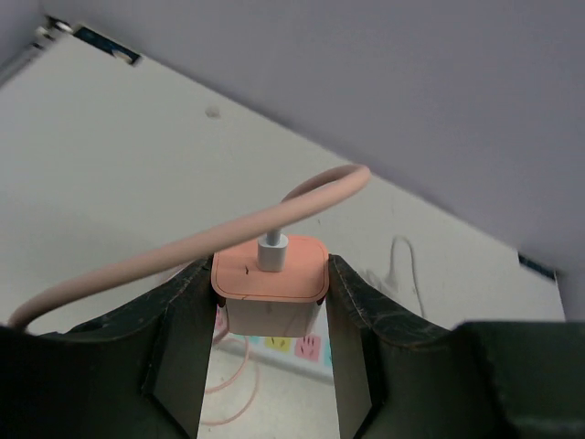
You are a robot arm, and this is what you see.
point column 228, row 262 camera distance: 131 millimetres.
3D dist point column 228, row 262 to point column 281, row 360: 370 millimetres.
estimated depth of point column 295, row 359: 470 millimetres.
